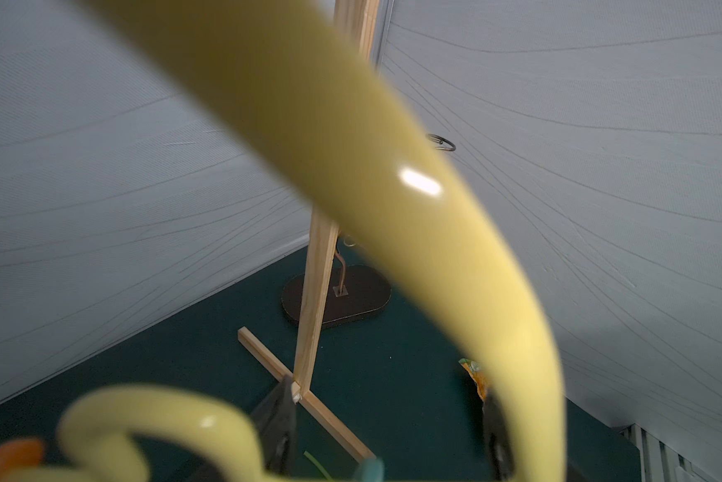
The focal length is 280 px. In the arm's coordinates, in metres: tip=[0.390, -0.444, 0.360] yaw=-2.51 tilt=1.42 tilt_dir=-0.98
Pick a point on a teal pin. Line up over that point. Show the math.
Teal pin: pixel (368, 475)
Going straight down, the gripper lands at: (391, 399)
Gap right in the picture: about -0.009 m
Gap up in the picture: about -0.027 m
Picture right, in the arm's axes = (cos(yaw), sin(yaw)) = (cos(-2.51), sin(-2.51)) = (-0.807, -0.590)
Picture up, in the arm's axes = (-sin(yaw), cos(yaw)) = (0.590, -0.807)
Move = gap right * picture right + gap up * picture up = -0.009 * (-0.807, -0.590) + (-0.027) * (0.590, -0.807) = (-0.009, 0.027) m
New position = tip + move = (0.390, -0.444) + (-0.009, 0.027) = (0.381, -0.417) m
Length of the move = sqrt((-0.009)^2 + 0.027^2) = 0.028 m
Lined up before moving (within 0.02 m)? 0.028 >= 0.02, so no
